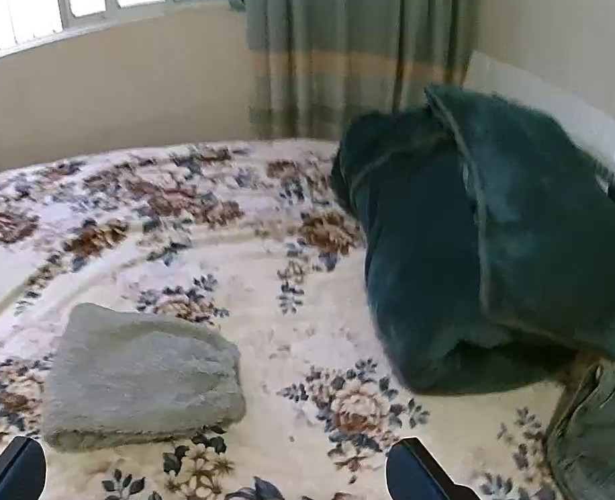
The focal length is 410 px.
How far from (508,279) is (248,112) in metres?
1.460

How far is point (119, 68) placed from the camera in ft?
5.050

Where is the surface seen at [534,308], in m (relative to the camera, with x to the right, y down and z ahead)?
(0.351, 0.070, 0.556)

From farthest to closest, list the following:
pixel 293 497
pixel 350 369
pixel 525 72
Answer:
pixel 525 72
pixel 350 369
pixel 293 497

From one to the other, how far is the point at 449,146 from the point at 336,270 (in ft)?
1.264

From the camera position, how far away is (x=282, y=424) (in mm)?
619

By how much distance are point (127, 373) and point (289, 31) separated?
4.567 feet

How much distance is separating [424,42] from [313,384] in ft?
4.850

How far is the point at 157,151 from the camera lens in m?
1.438

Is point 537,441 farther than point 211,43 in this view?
No

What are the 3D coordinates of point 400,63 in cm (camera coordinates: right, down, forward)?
(41.9, -78.6, 158.6)

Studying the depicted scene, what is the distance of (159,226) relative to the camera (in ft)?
3.405

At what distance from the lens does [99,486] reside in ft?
1.550

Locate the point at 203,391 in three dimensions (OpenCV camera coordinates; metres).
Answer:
(-0.156, 0.216, 0.588)

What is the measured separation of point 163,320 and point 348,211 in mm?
623

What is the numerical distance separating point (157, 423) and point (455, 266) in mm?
524

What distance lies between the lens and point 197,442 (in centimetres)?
56.8

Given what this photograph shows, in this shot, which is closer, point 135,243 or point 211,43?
point 135,243

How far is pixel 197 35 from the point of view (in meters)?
1.533

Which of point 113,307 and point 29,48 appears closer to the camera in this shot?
point 113,307

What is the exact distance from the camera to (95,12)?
148.5 cm

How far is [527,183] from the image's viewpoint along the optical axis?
2.203 feet

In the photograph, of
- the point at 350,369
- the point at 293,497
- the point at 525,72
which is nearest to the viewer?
the point at 293,497
